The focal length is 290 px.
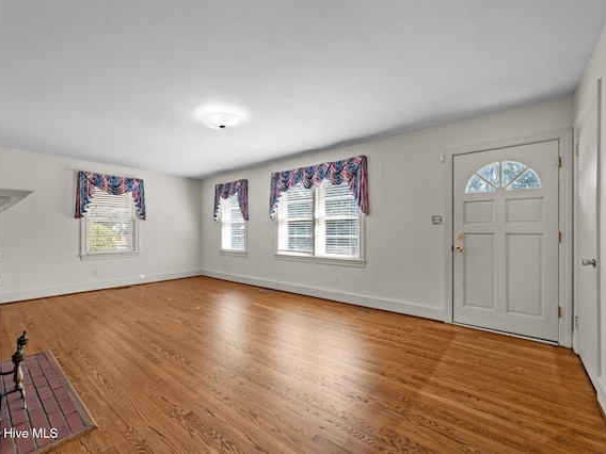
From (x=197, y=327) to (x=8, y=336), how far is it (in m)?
1.96

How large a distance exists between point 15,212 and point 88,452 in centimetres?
474

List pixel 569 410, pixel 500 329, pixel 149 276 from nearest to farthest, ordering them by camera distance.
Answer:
pixel 569 410 → pixel 500 329 → pixel 149 276

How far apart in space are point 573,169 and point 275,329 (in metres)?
3.38

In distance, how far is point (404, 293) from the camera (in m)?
3.88

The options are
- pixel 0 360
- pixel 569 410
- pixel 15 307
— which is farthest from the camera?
pixel 15 307

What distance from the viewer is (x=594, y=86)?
2.06 m

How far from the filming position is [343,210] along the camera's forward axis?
183 inches

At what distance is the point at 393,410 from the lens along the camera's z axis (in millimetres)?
1837

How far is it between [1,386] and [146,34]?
2660mm

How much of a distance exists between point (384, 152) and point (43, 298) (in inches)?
229

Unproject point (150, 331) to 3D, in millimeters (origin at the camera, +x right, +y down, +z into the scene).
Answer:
(-1677, 1159, 3219)

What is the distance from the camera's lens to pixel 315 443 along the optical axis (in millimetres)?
1557

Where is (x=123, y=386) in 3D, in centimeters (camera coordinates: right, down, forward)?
(-131, 116, 212)

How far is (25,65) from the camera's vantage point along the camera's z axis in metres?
2.24

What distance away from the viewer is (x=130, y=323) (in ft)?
11.5

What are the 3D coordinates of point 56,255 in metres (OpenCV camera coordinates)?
(-4.19, 0.48, 4.94)

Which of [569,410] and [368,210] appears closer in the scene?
[569,410]

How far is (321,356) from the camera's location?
8.63ft

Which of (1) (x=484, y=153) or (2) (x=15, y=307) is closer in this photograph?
(1) (x=484, y=153)

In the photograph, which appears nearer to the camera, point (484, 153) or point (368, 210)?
point (484, 153)

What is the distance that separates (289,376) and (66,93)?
10.5 feet

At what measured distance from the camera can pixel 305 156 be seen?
5.00 metres
